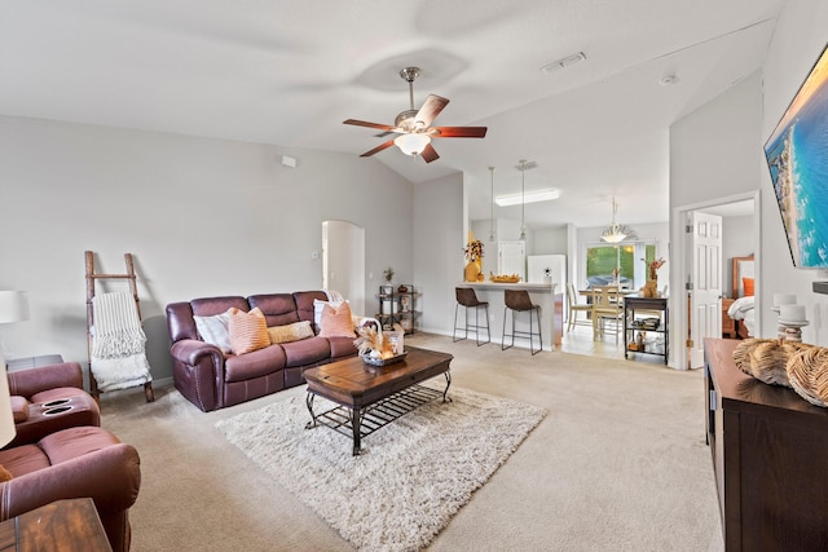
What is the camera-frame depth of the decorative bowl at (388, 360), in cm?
293.4
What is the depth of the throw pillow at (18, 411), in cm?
184.2
